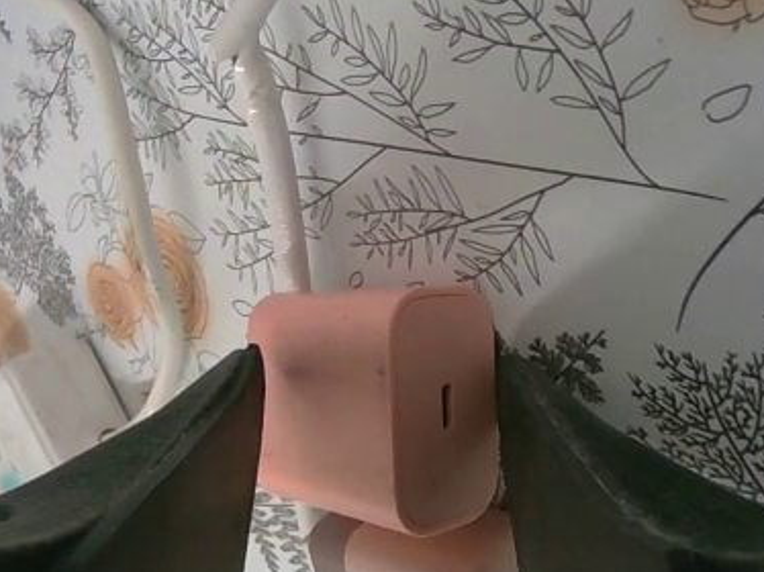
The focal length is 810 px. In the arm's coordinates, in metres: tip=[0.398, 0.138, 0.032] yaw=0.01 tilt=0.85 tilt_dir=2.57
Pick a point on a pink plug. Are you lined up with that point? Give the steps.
Pink plug: pixel (376, 407)
Where the gripper would land, going straight down: (380, 373)
Error right in the picture ≈ 0.009 m
Error up in the picture ≈ 0.003 m
Picture right, in the arm's axes = (cos(yaw), sin(yaw)) = (cos(0.01), sin(0.01)) = (1.000, 0.010)
Picture up, in the arm's axes = (-sin(yaw), cos(yaw)) = (-0.010, 1.000)
Move = error right · picture right + error up · picture up = 0.009 · (1.000, 0.010) + 0.003 · (-0.010, 1.000) = (0.009, 0.003) m
Target = tip + move = (0.398, 0.138) + (0.009, 0.003) = (0.407, 0.141) m
Length of the move = √(0.009² + 0.003²) = 0.009 m
Lined up (within 0.02 m)? 0.009 < 0.02, so yes
